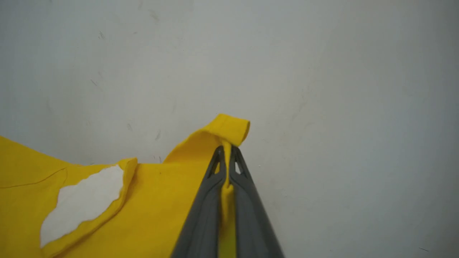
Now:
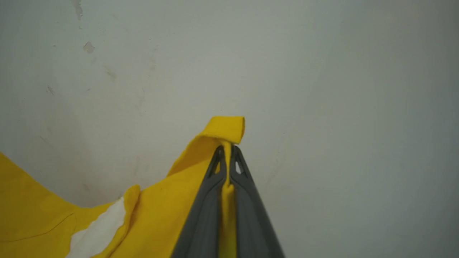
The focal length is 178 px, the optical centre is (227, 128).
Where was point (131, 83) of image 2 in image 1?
[174, 32]
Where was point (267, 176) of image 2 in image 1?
[287, 115]
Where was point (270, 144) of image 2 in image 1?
[291, 85]
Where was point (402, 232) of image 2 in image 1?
[415, 174]
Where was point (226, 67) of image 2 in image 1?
[253, 15]
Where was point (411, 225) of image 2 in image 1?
[425, 169]
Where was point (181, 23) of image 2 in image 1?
out of view
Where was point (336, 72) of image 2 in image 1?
[350, 18]
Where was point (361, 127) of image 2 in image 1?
[375, 69]
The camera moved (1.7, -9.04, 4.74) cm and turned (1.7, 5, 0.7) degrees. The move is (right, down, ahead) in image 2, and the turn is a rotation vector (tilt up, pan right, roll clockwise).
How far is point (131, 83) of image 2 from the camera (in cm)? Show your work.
Same point in image 1: (174, 32)
Lens distortion: small
Without the rotation = (174, 32) rotated by (-1.7, -5, -0.7) degrees = (156, 37)
Shift in y = 37 - 83 = -46 px
Pixels from centre = 37 - 128 = -91 px
Depth = (focal length · move down - pixels from centre · move ahead) / shift = (178 · (-9.04) - (-91) · 4.74) / (-46) = (-1609.12 - (-431.34)) / (-46) = -1177.78 / (-46) = 25.6 cm
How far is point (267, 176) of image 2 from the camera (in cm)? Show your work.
Same point in image 1: (287, 115)
Lens distortion: small
Without the rotation = (287, 115) rotated by (-1.7, -5, -0.7) degrees = (270, 120)
Shift in y = 120 - 176 = -56 px
Pixels from centre = 120 - 128 = -8 px
Depth = (focal length · move down - pixels from centre · move ahead) / shift = (178 · (-9.04) - (-8) · 4.74) / (-56) = (-1609.12 - (-37.92)) / (-56) = -1571.2 / (-56) = 28.1 cm
